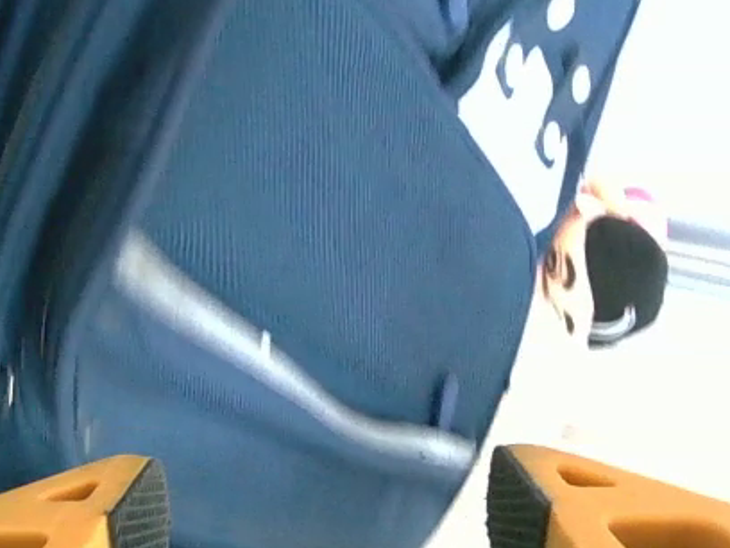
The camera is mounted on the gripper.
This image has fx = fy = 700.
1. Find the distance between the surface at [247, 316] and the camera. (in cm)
18.8
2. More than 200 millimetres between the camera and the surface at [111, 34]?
Nope.
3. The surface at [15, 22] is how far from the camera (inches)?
5.4
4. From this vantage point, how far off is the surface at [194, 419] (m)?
0.185
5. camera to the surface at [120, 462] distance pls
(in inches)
3.4
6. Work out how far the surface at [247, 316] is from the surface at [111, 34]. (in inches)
3.1
